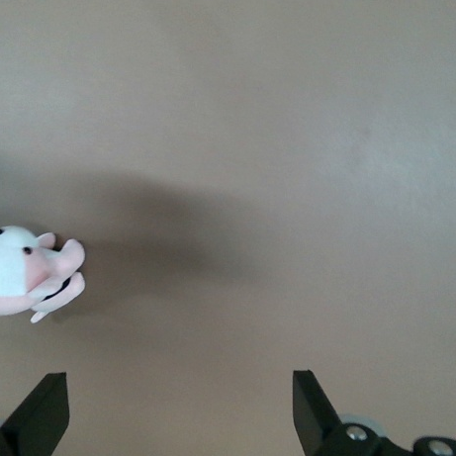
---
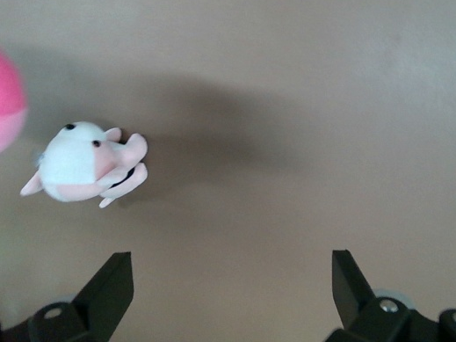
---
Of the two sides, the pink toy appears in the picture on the left.
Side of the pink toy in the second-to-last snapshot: left.
